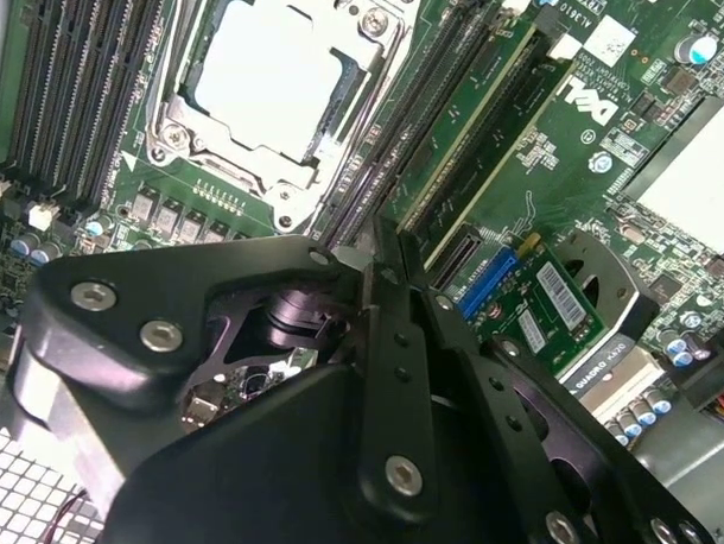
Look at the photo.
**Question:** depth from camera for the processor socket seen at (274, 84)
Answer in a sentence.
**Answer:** The camera sees the processor socket seen at (274, 84) at a depth of 162 mm.

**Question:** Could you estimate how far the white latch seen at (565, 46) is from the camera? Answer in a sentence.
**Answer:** Along the camera's viewing axis, the white latch seen at (565, 46) is 141 mm out.

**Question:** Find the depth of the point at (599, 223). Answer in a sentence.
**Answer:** Measured from the camera, the point at (599, 223) is 190 mm away.

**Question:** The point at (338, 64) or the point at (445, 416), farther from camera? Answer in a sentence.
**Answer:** Comparing the point at (445, 416) and the point at (338, 64), the more distant object is the point at (338, 64).

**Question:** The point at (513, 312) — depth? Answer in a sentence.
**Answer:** The point at (513, 312) has a depth from the camera of 173 mm.

